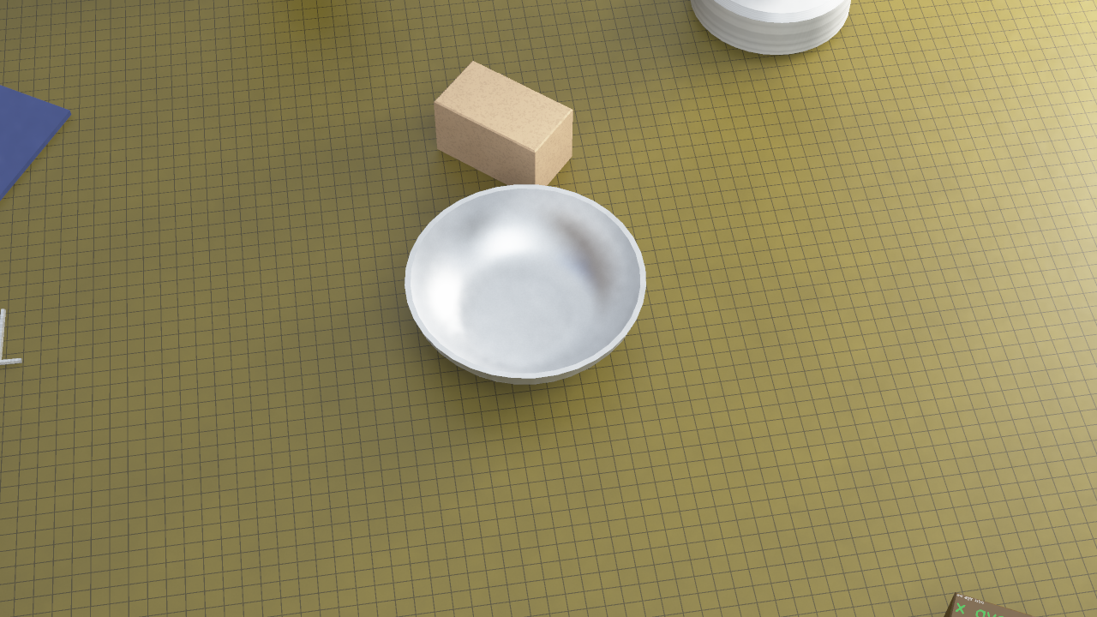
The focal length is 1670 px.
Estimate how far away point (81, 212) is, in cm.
94.2
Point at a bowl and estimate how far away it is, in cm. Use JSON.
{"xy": [525, 283], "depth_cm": 91.0}
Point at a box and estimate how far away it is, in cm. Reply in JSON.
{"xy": [503, 128], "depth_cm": 92.5}
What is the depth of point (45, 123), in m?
0.976
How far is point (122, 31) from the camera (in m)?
1.025
